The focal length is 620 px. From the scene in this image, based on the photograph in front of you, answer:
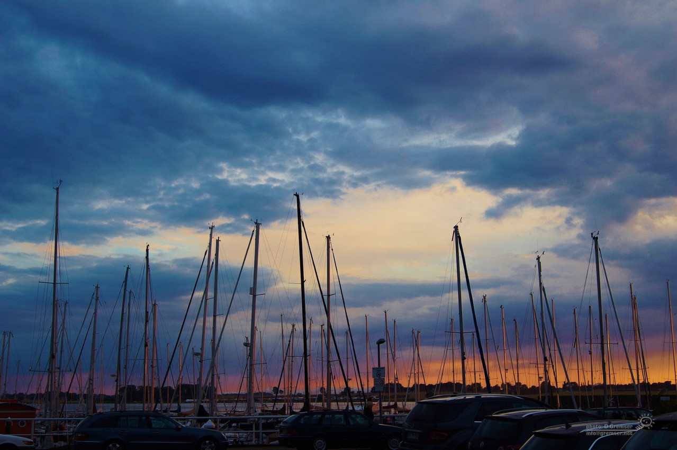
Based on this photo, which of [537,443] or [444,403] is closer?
[537,443]

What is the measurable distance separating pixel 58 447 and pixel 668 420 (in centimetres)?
2226

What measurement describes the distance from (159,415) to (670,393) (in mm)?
53370

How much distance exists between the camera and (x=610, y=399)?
4619 cm

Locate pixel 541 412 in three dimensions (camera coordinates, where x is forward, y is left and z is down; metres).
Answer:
(12.56, -4.12, 3.80)

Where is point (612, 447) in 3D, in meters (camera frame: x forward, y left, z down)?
(9.26, -4.10, 3.32)

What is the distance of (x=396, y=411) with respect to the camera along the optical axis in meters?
54.2

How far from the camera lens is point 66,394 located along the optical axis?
51.3 meters

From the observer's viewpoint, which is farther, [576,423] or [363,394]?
[363,394]

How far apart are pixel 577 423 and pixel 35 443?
2195cm

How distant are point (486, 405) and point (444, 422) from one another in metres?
1.42

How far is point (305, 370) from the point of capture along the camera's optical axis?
33938 millimetres

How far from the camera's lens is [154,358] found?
4797cm

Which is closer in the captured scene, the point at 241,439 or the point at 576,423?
the point at 576,423

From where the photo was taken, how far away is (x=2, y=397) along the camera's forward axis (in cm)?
6325

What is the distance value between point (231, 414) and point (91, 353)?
13.7 metres

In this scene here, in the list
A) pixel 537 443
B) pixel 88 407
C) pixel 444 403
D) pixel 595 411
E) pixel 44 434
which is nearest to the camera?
pixel 537 443

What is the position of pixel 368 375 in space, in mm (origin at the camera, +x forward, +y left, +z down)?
(61469, -2946, 14914)

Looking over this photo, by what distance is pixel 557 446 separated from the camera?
9328 millimetres

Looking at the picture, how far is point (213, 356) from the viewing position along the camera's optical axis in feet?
132

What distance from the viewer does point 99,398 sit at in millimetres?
73625

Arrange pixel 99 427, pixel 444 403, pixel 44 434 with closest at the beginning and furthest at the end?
pixel 444 403 → pixel 99 427 → pixel 44 434

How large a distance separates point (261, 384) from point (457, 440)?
4909 centimetres
